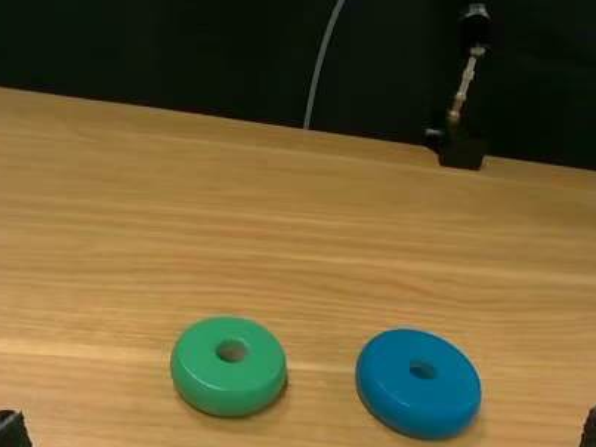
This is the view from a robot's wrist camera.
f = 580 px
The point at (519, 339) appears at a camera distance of 37.4cm.
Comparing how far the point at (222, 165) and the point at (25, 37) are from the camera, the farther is the point at (25, 37).
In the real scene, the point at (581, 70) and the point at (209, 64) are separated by 46.9cm, point to point.
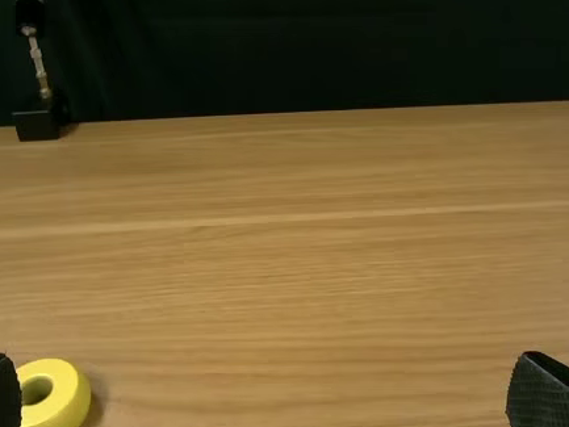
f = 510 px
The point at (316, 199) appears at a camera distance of 44.8cm.
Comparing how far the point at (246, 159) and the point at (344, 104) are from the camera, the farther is the point at (344, 104).
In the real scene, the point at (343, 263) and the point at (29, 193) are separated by 29.7cm, point to point.
